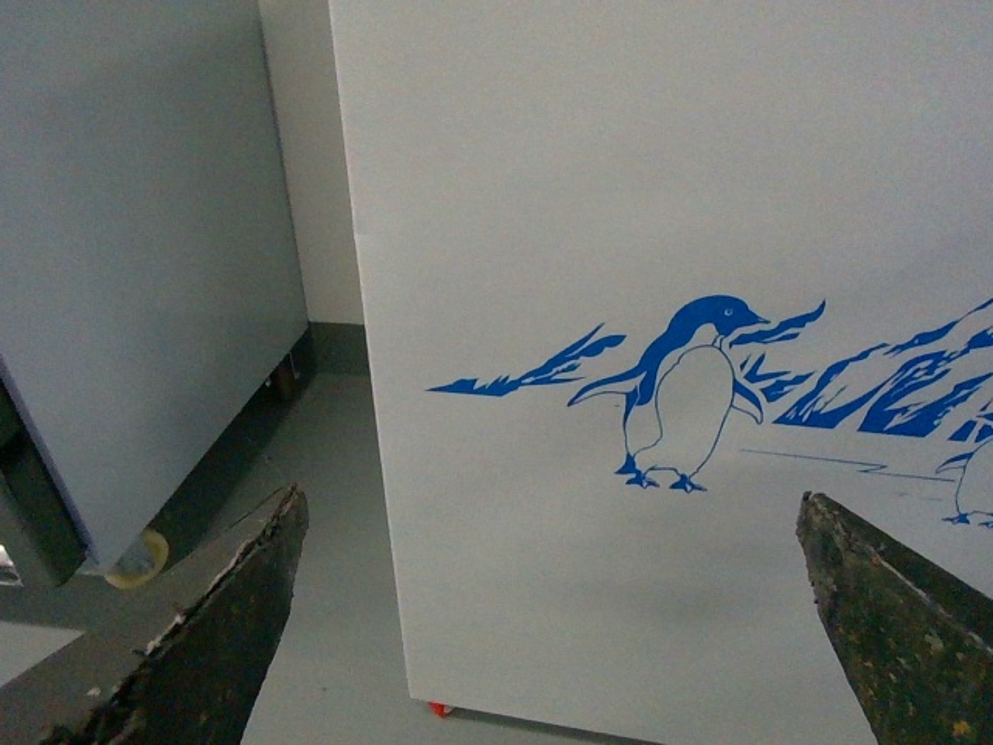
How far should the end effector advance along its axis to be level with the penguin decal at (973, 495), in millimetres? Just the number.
184

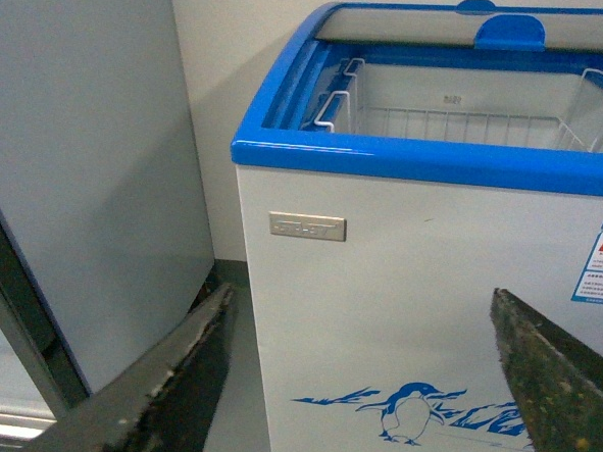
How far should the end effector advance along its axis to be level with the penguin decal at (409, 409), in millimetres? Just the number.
214

